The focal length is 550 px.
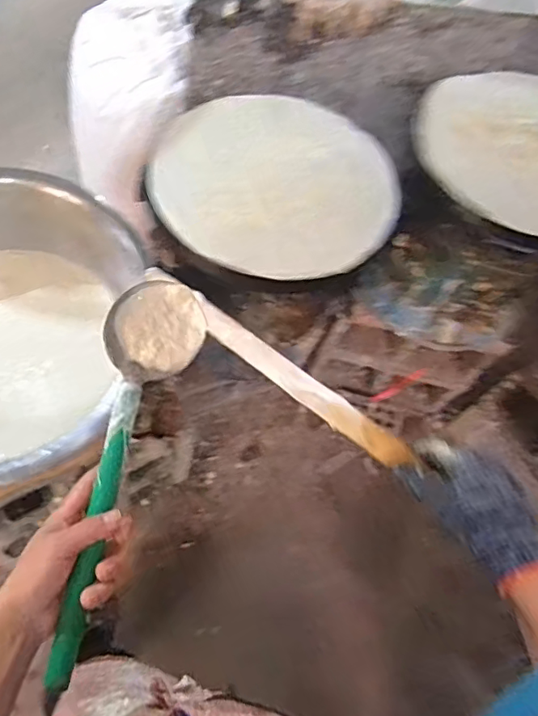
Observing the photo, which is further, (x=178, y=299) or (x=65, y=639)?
(x=178, y=299)

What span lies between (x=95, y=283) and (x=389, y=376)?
93.9 cm

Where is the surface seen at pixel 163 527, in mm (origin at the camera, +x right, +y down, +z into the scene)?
(-278, 420, 1414)

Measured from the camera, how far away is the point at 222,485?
59.76 inches

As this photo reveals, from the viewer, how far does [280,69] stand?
4.035 feet

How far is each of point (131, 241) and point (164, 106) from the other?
0.590 metres

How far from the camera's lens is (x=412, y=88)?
4.299ft

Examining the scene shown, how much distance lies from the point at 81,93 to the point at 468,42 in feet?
3.075

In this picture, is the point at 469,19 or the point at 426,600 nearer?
the point at 469,19

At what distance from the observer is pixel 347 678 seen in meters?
1.387

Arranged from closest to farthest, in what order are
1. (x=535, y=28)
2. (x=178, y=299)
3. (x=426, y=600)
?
(x=178, y=299), (x=535, y=28), (x=426, y=600)

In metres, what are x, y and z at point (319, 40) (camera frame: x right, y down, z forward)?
(0.104, -0.688, 1.165)

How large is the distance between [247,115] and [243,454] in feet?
3.086

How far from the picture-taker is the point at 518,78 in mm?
1129

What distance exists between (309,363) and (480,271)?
0.593 meters

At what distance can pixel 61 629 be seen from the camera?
0.424 m

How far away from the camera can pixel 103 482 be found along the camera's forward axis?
458mm

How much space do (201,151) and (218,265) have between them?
0.202m

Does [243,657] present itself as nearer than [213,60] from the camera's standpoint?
No

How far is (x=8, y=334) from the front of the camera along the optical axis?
0.869 meters

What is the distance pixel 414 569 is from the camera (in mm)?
1477

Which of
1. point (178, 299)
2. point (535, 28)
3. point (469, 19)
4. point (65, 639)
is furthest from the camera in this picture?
point (535, 28)

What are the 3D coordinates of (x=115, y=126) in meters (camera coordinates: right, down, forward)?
(-0.402, -0.607, 1.343)
